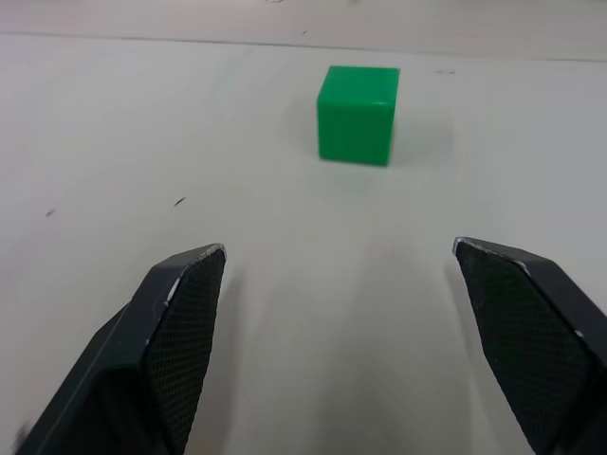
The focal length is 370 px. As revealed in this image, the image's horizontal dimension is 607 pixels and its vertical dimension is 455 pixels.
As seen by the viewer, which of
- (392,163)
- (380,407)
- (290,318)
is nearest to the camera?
(380,407)

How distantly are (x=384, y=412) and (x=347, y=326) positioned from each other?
0.083 feet

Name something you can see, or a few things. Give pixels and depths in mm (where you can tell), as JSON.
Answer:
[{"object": "green block", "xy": [358, 114], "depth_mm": 138}, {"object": "beige table", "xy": [285, 257]}]

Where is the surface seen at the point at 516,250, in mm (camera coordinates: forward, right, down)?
(83, 48, 6)

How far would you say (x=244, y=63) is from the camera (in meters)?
0.231

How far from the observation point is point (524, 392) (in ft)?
0.231

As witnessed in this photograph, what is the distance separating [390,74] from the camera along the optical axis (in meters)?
0.147

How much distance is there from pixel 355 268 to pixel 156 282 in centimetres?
6.6

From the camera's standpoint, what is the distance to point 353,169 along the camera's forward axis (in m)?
0.154

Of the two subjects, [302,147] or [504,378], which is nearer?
[504,378]

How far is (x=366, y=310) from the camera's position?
0.107m

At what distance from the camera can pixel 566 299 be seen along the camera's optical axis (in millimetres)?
65

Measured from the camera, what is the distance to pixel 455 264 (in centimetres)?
11.3

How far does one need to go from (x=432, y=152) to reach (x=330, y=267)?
75 mm

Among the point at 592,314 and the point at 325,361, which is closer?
the point at 592,314

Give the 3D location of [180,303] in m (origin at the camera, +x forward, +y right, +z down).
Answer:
(0.070, -0.023, 0.015)

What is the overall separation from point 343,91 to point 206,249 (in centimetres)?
8.4

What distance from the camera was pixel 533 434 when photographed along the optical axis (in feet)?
0.227
